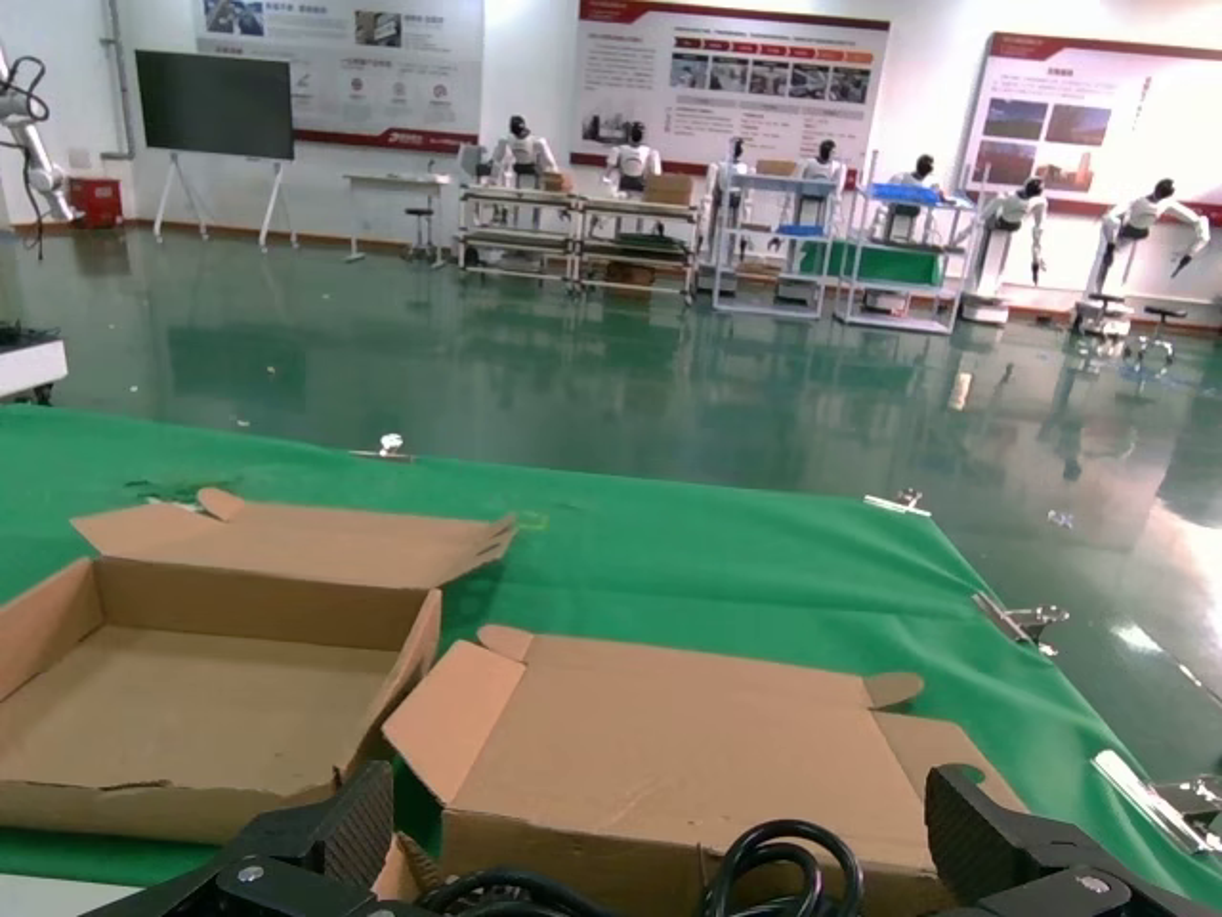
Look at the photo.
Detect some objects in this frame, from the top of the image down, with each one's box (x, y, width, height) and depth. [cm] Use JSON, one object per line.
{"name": "wall poster", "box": [193, 0, 290, 153], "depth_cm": 613.7}
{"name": "wall poster", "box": [571, 0, 317, 181], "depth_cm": 614.0}
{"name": "wall poster", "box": [964, 32, 258, 188], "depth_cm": 591.3}
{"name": "black display screen", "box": [136, 50, 158, 110], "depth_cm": 598.7}
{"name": "white humanoid robot", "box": [703, 138, 51, 126], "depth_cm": 610.4}
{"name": "metal rack", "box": [834, 151, 144, 183], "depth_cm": 585.9}
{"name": "white table", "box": [344, 172, 107, 95], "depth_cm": 634.7}
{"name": "metal rack", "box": [712, 172, 126, 147], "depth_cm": 626.1}
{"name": "red box", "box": [67, 178, 55, 51], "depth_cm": 609.9}
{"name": "white humanoid robot", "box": [953, 178, 95, 147], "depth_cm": 595.2}
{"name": "white humanoid robot", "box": [1073, 178, 138, 172], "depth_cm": 618.3}
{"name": "metal rack", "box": [456, 185, 124, 102], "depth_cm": 626.4}
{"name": "metal rack", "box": [575, 199, 126, 107], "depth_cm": 614.3}
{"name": "black stool", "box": [1125, 306, 63, 67], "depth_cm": 617.2}
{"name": "white table", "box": [0, 340, 69, 57], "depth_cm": 262.5}
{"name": "open cardboard box", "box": [0, 489, 514, 353], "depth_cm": 47.8}
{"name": "metal clamp", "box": [974, 592, 95, 65], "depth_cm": 62.6}
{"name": "open cardboard box", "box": [384, 627, 638, 290], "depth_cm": 38.0}

